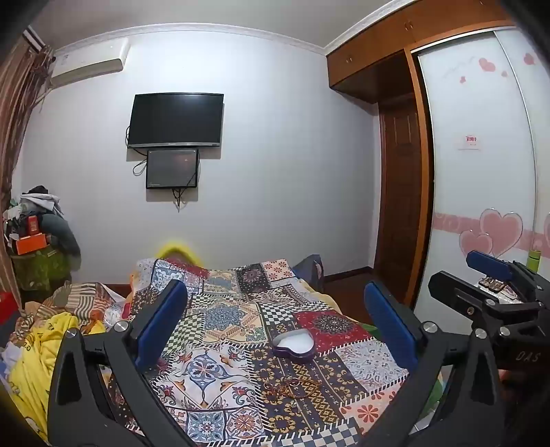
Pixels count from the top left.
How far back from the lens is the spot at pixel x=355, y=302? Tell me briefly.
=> Roughly 5.6 feet from the viewpoint.
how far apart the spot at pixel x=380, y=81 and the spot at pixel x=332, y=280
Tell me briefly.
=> Around 6.9 feet, point to point.
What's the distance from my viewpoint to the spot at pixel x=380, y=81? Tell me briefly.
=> Somewhere near 4.8 feet.
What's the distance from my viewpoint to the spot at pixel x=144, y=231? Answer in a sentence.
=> That's 4.6 feet.
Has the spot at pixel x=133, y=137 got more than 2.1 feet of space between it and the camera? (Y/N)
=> Y
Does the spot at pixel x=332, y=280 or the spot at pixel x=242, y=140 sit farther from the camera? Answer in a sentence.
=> The spot at pixel x=332, y=280 is the more distant one.
